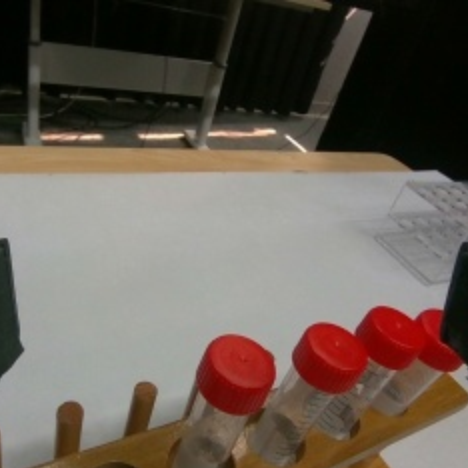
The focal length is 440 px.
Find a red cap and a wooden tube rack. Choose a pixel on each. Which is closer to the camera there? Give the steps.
Red cap: at (237, 371), depth ≈ 11.8 cm
Wooden tube rack: at (133, 459), depth ≈ 14.0 cm
Comparison: 11.8 < 14.0
Closer to the camera: red cap
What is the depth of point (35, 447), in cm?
21.9
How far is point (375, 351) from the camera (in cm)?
14.8
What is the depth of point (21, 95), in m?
2.120
